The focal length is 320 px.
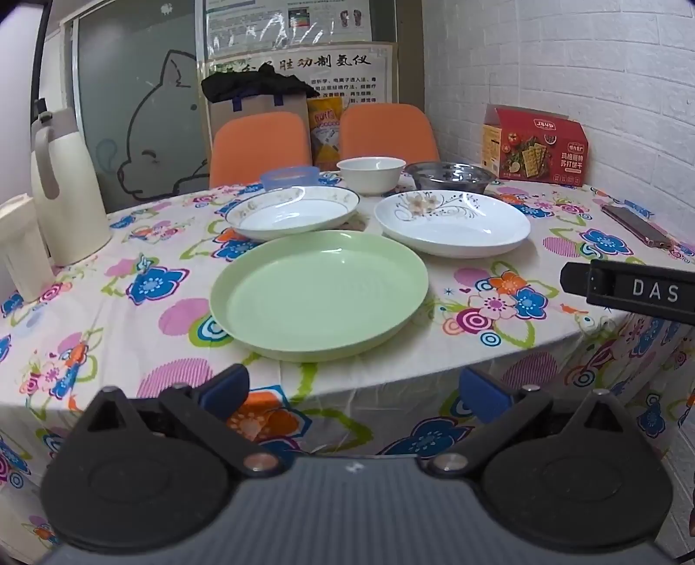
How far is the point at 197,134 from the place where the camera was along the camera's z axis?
133.8 cm

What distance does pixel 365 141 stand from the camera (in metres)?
1.05

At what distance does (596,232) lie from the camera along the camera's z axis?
0.38 meters

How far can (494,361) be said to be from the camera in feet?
0.67

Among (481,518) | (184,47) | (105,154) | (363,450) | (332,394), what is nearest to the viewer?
(481,518)

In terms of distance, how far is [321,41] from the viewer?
117.9cm

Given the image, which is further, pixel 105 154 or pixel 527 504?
pixel 105 154

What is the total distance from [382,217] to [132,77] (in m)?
1.70

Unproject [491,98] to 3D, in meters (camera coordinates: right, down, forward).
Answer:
(0.445, -0.639, 0.885)

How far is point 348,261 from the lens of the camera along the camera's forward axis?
0.32 m

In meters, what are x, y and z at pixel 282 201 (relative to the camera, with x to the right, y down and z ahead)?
(-0.114, -0.131, 0.462)

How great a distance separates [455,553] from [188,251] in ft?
1.36

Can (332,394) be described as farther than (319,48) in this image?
No

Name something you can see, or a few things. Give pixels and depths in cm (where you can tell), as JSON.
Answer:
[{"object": "blue plastic container", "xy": [289, 176]}, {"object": "white bowl", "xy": [370, 174], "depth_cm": 47.3}, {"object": "cream thermos", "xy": [64, 186]}, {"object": "pale green plate", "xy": [318, 294], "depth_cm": 27.5}, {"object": "flower-printed white plate", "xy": [452, 221], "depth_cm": 39.0}, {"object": "red cracker box", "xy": [537, 147], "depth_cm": 55.8}]

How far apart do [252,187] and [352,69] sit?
1.10m

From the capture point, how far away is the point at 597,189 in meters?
0.56

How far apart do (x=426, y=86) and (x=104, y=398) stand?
1.68m

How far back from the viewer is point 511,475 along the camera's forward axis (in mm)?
51
